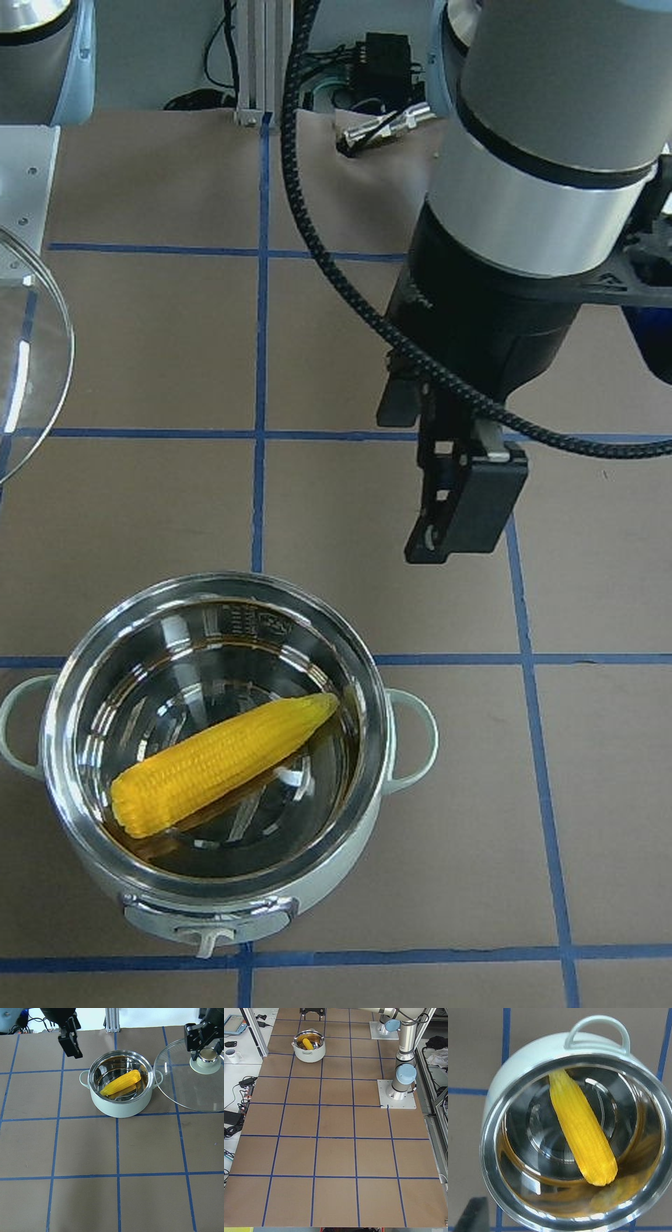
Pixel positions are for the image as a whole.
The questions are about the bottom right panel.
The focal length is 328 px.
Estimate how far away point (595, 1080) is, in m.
0.448
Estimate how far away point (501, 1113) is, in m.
0.362
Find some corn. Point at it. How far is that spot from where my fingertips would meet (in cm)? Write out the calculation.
Where the fingertips would meet: pixel (585, 1203), depth ≈ 16.0 cm
Corn: pixel (582, 1130), depth ≈ 42.2 cm
Ahead = object depth - fingertip depth = 42.2 - 16.0 = 26.2 cm
Right of the fingertips ≈ 1.6 cm
Down from the fingertips ≈ 0.2 cm
Distance = sqrt(ahead^2 + right^2 + down^2) = sqrt(26.2^2 + 1.6^2 + 0.2^2) = 26.2 cm
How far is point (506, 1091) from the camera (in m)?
0.351
